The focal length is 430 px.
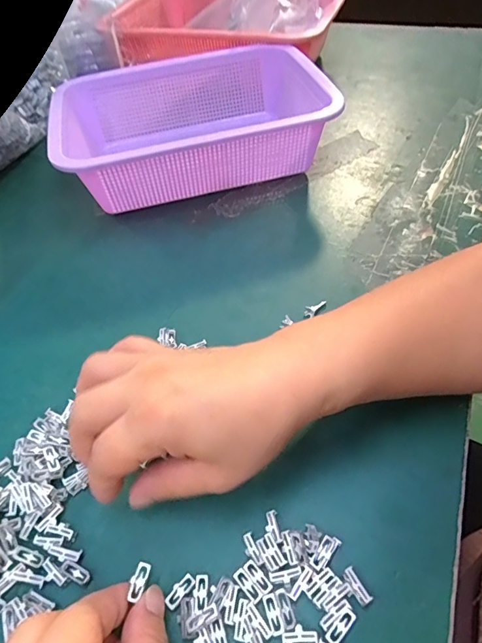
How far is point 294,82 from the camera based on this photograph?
0.447 m

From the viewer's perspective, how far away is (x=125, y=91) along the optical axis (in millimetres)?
471

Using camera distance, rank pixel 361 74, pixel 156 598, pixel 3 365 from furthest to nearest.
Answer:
pixel 361 74 → pixel 3 365 → pixel 156 598

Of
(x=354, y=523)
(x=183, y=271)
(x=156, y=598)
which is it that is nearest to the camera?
(x=156, y=598)

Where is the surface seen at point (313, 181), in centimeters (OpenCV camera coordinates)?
(7.3, -14.2, 43.5)

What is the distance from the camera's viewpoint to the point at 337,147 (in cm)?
46.8

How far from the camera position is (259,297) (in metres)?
0.338

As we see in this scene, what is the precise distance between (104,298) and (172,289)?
5.5cm

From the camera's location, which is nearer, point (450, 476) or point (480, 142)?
point (450, 476)

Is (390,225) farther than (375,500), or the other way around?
(390,225)

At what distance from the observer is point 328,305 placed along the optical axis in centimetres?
33.0

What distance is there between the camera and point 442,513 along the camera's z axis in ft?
0.752

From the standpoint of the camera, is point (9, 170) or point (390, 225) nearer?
point (390, 225)

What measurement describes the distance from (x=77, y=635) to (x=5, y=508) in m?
0.107

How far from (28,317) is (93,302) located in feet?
0.165

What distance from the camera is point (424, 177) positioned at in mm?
419

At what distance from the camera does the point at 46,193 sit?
456mm

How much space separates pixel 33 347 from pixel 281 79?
377 millimetres

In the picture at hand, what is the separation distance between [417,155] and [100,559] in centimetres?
45.1

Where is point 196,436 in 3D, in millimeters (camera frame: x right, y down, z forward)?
(-20, 51, 188)

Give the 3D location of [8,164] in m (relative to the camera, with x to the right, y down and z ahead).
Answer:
(-0.264, -0.178, 0.486)

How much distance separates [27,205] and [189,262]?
204 mm

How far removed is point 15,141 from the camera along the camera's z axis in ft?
1.572
